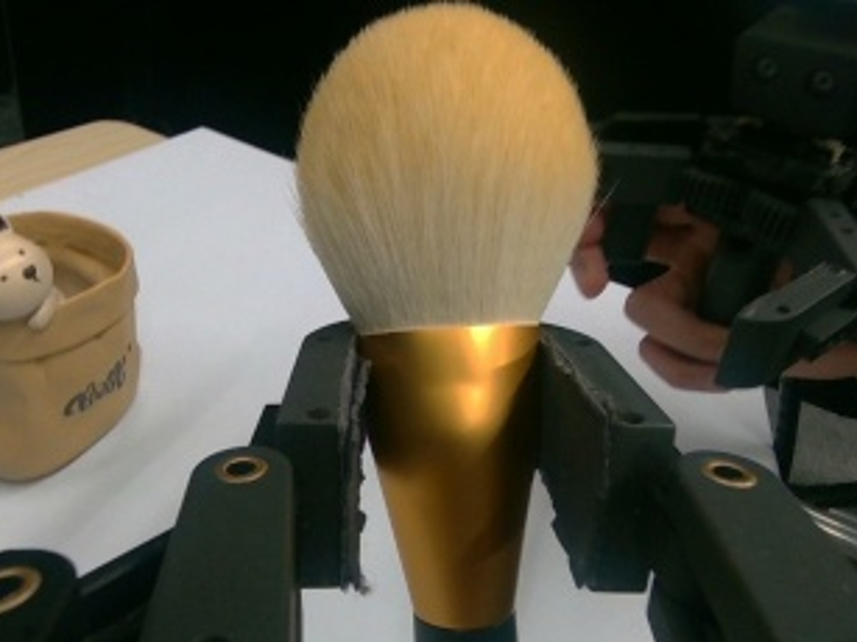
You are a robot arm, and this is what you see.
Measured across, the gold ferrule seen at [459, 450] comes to 2.2cm.
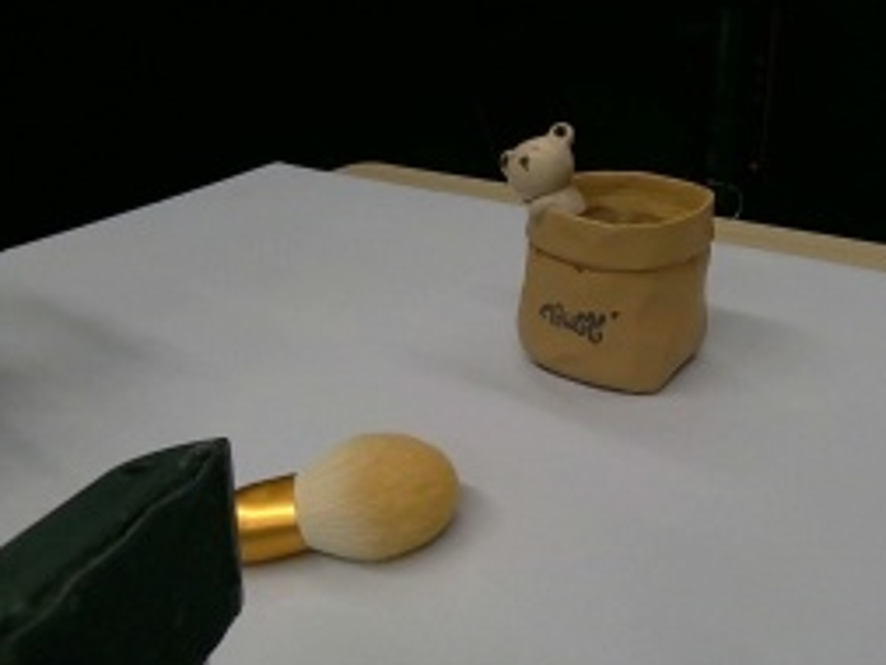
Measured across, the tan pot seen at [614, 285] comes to 7.7cm.
